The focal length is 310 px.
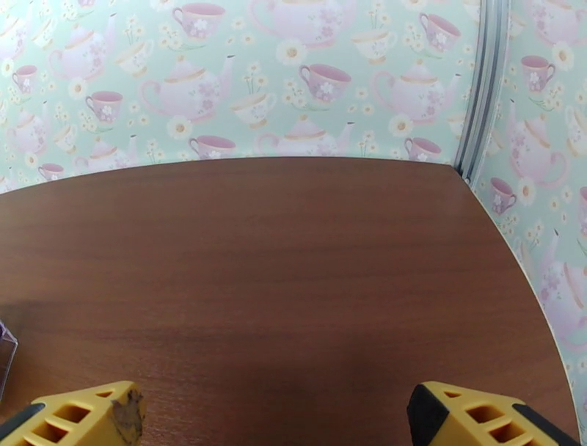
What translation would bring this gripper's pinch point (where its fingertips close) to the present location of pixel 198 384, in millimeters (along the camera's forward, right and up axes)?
(94, -64, -47)

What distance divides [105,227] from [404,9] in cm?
46.0

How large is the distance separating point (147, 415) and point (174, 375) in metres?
0.037

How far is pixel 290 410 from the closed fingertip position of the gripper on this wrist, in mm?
105

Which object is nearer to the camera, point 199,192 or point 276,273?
point 276,273

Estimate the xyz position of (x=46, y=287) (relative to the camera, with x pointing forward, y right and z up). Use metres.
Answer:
(0.225, -0.240, -0.045)

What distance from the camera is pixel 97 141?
0.400 m

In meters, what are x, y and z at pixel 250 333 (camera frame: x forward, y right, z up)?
(0.216, -0.029, -0.066)

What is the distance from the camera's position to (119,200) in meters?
0.325

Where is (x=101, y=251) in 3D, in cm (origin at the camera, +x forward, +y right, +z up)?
(26.3, -18.7, -0.9)

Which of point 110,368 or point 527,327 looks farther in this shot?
point 527,327

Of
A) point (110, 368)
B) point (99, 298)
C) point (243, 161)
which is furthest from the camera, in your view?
point (243, 161)

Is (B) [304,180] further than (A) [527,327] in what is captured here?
Yes

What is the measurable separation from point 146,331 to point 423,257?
9.89 inches

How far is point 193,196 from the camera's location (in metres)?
0.332

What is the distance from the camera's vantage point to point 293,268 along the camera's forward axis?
26.3 centimetres

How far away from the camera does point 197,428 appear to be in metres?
0.162

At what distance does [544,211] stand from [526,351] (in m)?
0.196

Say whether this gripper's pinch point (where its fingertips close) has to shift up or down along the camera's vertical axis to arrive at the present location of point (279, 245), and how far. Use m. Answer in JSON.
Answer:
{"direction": "up", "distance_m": 0.046}

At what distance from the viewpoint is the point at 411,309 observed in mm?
235

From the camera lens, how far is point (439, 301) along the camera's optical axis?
239 millimetres

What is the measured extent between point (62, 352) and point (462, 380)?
31.3cm

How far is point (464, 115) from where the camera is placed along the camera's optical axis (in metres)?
0.399

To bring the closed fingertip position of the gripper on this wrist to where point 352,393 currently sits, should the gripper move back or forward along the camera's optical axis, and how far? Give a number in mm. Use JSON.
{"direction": "forward", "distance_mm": 95}

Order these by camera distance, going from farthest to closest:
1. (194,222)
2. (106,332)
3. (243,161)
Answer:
1. (243,161)
2. (194,222)
3. (106,332)

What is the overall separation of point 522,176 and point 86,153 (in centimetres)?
66.9

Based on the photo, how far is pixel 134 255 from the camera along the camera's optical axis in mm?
261
